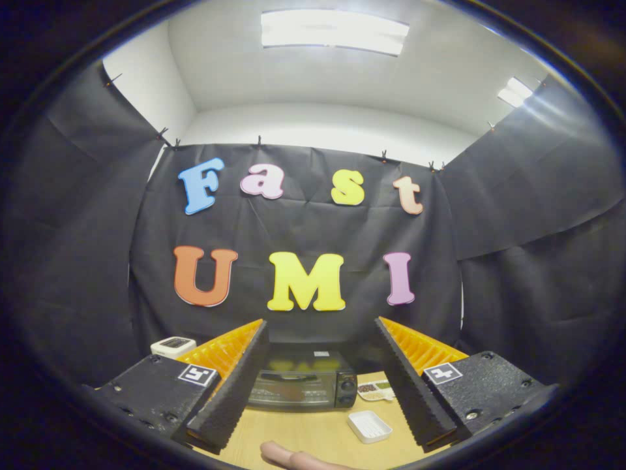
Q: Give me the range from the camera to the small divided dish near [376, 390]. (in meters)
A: Depth: 0.529 m.
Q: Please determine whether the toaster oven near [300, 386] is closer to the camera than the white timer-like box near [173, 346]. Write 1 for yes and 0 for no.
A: 1
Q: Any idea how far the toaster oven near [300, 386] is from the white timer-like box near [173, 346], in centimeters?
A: Close to 51.5 cm.
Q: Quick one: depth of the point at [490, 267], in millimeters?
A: The depth is 767 mm.
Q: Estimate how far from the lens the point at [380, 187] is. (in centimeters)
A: It's about 117.4 cm away.
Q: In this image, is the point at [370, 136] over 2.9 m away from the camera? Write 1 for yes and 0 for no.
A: 0
